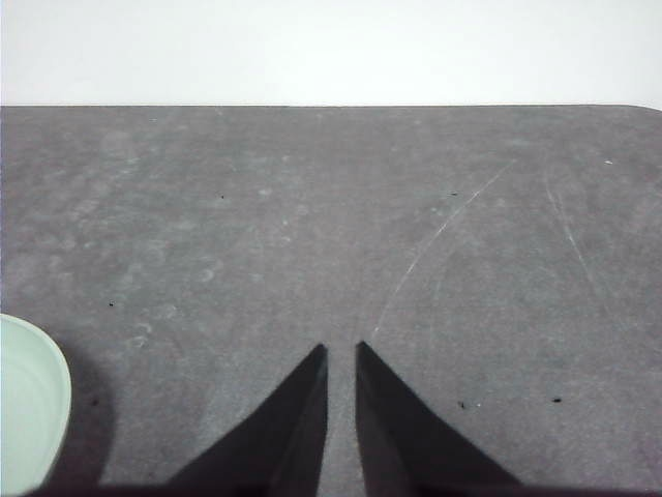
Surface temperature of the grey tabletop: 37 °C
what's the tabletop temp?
The grey tabletop is at 37 °C.

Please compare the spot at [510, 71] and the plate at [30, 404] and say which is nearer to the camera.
The plate at [30, 404]

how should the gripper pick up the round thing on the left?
Pinch it gently by the rim and keep it level as you lift.

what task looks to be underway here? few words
Unclear, gripper is empty over the table

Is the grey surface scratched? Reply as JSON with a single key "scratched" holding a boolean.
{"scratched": true}

